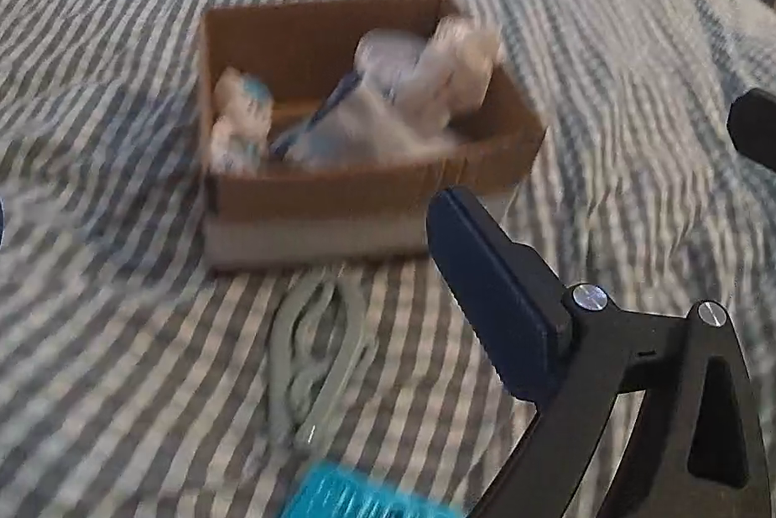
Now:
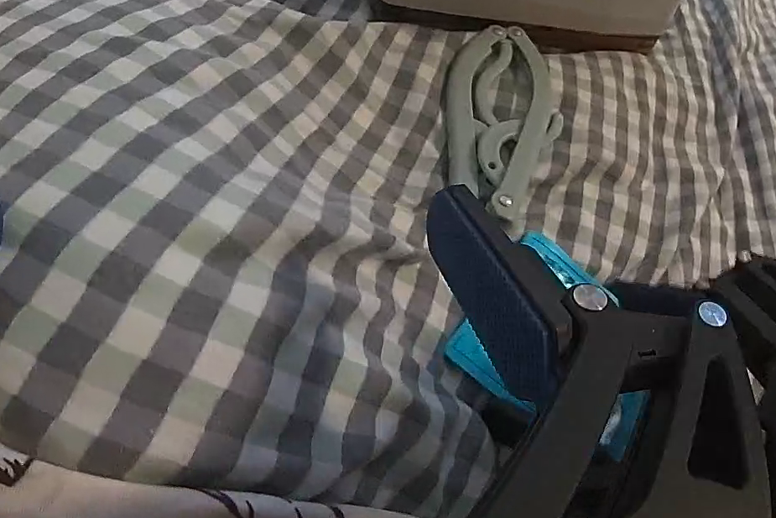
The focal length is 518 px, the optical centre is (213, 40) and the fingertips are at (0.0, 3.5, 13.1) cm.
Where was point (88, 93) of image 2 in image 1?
out of view
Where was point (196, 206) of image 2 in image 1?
[53, 491]
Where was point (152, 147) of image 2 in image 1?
[23, 455]
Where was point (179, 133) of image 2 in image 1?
[41, 439]
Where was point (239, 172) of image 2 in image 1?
[84, 457]
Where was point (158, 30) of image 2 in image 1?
[23, 349]
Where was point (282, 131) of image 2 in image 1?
[121, 410]
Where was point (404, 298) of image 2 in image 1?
[223, 510]
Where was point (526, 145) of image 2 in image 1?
[332, 384]
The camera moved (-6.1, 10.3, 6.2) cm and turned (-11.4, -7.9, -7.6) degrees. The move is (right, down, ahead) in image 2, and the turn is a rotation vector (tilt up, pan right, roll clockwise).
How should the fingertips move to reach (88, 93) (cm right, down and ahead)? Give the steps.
In image 1: out of view, so can't triangulate
Estimated depth: about 15.2 cm
Right of the camera = (x - centre x) * depth / focal length = (88 - 213) * 15.2 / 518 = -3.7 cm
Down from the camera = (y - centre y) * depth / focal length = (93 - 40) * 15.2 / 518 = 1.6 cm
From the fingertips = (right, down, depth) - fingertips = (-3.7, 1.6, 15.2) - (0.0, 3.5, 13.1) = (-3.7, -1.9, 2.1) cm
Would the fingertips close on that exact spot? no
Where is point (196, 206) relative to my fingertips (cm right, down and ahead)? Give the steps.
In image 1: (53, 491)
Lens distortion: too large to triangulate
Estimated depth: about 12.6 cm
Right of the camera: about -0.4 cm
Down from the camera: about 4.2 cm
From the fingertips = (right, down, depth) - fingertips = (-0.4, 4.2, 12.6) - (0.0, 3.5, 13.1) = (-0.4, 0.7, -0.5) cm
Would the fingertips close on that exact spot? yes
